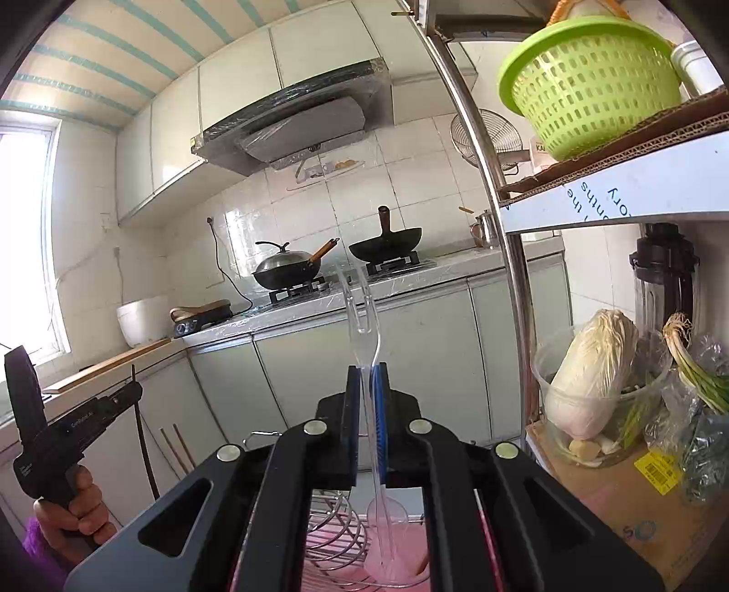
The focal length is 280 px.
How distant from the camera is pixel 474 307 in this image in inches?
33.85

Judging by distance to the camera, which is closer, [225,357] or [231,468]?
[231,468]

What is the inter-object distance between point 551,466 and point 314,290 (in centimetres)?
109.0

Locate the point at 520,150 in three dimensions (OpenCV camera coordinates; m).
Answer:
(0.252, -0.244, 0.360)

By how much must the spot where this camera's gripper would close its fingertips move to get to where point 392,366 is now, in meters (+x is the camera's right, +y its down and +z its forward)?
(0.089, 0.188, 0.800)

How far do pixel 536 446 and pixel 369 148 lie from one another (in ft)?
4.79

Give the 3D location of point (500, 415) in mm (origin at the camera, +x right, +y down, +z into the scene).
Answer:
(512, 436, 916)

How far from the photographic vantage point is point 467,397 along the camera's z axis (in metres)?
0.92

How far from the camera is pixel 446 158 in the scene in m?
1.29

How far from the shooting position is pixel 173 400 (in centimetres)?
88.0

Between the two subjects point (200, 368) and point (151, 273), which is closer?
point (200, 368)

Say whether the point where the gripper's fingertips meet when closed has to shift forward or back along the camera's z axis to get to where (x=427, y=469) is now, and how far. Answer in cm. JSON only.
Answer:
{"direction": "back", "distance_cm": 6.7}

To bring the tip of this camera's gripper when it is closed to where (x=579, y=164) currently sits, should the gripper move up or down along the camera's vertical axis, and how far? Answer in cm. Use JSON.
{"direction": "up", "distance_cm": 14.9}

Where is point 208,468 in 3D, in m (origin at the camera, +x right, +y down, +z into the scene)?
(-0.040, 0.043, 0.053)

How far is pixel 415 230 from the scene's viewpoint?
1.07m

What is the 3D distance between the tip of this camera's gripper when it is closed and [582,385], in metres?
0.32

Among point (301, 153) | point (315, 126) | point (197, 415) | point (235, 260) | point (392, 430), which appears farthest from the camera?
point (235, 260)

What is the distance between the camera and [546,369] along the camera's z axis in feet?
1.15

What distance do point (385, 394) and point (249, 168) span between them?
1646mm

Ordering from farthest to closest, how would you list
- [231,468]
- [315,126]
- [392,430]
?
1. [315,126]
2. [392,430]
3. [231,468]

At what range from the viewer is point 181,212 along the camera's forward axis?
1.51 metres

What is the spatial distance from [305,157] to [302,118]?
333mm

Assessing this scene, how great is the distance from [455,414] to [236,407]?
2.935 feet

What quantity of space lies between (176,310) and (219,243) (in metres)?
0.63

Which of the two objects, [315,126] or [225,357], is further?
[315,126]

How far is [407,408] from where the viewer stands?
88mm

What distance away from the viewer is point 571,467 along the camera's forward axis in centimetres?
27.0
